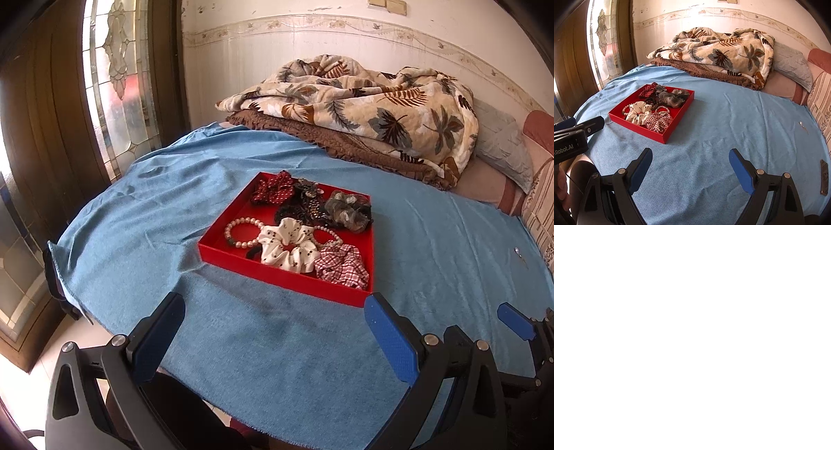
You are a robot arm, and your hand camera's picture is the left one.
[request] How far does the grey scrunchie at (347, 209) lie from the point of view of this shot? A rough figure will do.
[reply] 32 cm
[request] Please give distance of the red dotted bow at (273, 186) from the red checked scrunchie at (342, 266). A rough figure will do.
[reply] 22 cm
[request] Am I right that the red checked scrunchie at (342, 266) is closer to the camera than the leaf-print blanket at (364, 107), or not?
[reply] yes
[request] Is the red dotted bow at (273, 186) or the blue cloth at (312, 363) the nearer one?
[reply] the blue cloth
[request] The white scrunchie at (289, 247) — depth? A rough figure will do.
[reply] 30 cm
[request] How far away from the viewer does the red tray at (277, 273) sit? A rough figure will do.
[reply] 25 cm
[request] Between the surface at (165, 145) and the surface at (450, 298), which is nearer the lens?
[reply] the surface at (450, 298)
[request] Need depth of the surface at (419, 298) from the camera. A rough figure will do.
[reply] 25 cm
